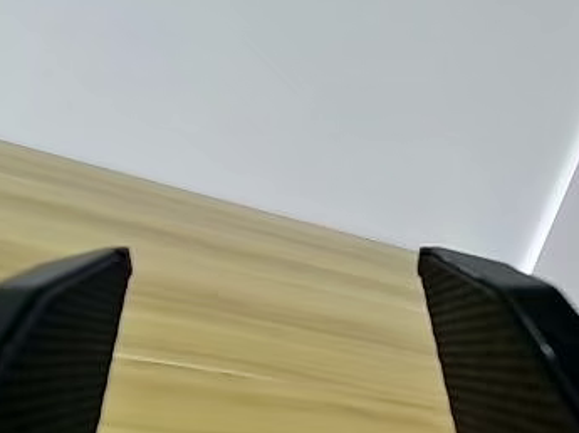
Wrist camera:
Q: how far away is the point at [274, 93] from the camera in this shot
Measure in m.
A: The depth is 0.609 m.
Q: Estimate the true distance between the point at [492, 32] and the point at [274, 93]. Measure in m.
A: 0.290 m
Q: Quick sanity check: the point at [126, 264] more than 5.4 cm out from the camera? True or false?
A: True.
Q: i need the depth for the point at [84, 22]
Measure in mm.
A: 517 mm or so.
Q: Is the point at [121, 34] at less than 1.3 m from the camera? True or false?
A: True.
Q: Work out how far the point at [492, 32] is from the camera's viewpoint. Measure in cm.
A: 67.7 cm from the camera.
